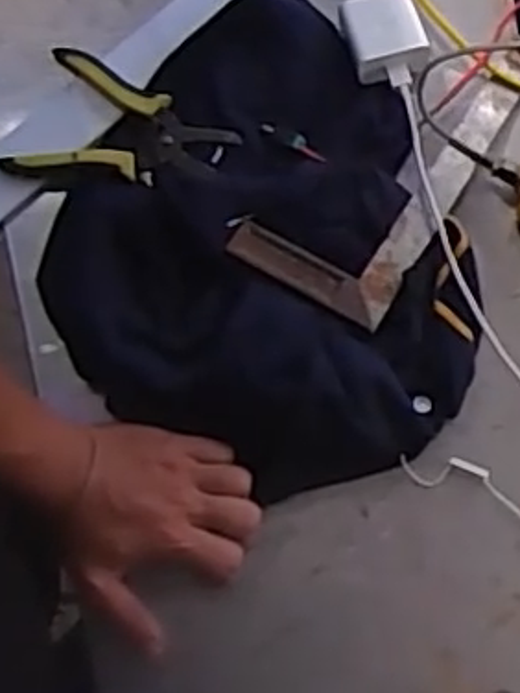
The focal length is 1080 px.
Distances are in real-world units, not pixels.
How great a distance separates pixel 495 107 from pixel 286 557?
0.351 meters

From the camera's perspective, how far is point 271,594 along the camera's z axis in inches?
27.85

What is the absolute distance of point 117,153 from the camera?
77.1 cm

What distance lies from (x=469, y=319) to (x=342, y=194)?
12.4cm

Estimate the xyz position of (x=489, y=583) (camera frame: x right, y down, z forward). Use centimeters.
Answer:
(14.8, 15.2, 70.1)

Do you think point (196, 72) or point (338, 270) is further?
point (196, 72)

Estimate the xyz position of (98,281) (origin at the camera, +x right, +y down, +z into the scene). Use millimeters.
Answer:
(-110, -46, 751)

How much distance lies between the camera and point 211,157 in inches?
29.84

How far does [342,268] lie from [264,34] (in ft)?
0.657

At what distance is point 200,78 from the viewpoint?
784 mm

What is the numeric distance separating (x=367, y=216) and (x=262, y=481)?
0.629 feet

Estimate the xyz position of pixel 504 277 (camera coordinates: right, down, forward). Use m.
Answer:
(0.172, -0.048, 0.746)

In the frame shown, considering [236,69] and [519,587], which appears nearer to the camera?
[519,587]

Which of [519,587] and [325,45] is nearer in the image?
[519,587]

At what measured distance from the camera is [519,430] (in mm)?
718

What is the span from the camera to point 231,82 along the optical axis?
2.550 ft

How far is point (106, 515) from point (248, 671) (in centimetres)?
13.1

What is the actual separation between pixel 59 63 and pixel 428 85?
0.284m

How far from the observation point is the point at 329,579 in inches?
27.98

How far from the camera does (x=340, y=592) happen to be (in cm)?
70.8

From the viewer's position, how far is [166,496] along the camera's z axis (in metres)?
0.689
